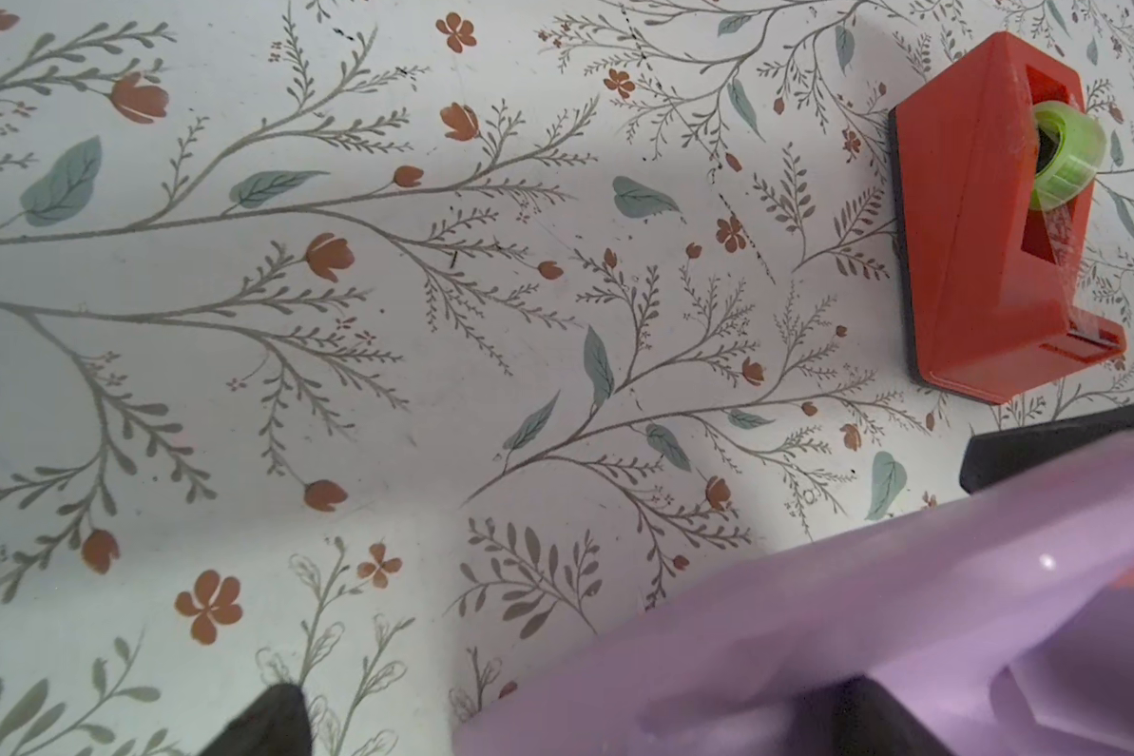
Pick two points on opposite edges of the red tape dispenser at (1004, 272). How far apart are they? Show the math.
Actual size: about 15.6 cm
Edges: (966, 54), (1025, 391)
Size in the image = sqrt((1025 - 966)^2 + (391 - 54)^2) = 342 px
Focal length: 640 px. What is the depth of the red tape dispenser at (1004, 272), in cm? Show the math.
Distance from the camera = focal length * actual size / size in the image = 640 * 15.6 / 342 = 29.2 cm
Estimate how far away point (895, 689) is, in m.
0.098
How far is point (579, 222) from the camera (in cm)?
26.1
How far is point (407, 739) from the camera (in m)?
0.188
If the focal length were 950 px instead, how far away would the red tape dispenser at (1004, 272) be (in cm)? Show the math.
Distance from the camera = focal length * actual size / size in the image = 950 * 15.6 / 342 = 43.3 cm
